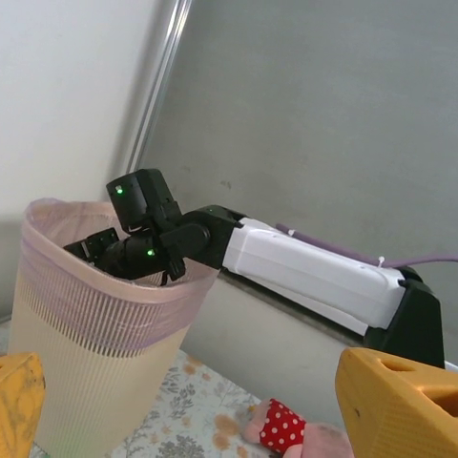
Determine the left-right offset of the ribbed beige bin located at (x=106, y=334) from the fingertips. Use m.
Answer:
0.09 metres to the left.
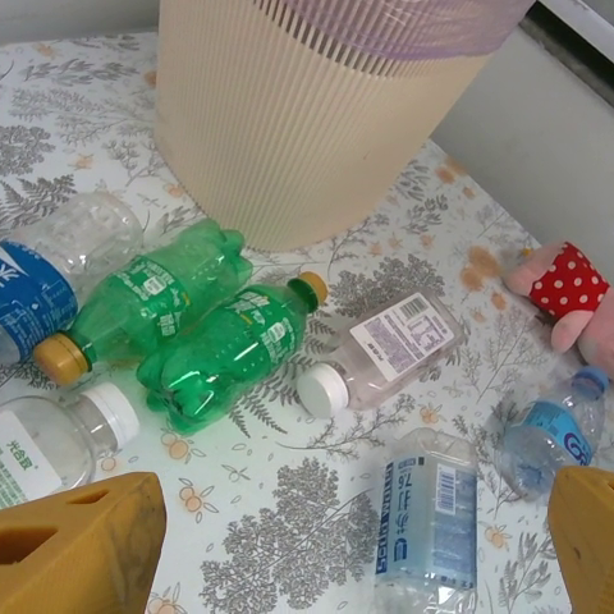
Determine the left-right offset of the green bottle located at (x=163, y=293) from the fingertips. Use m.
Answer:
0.12 metres to the left.
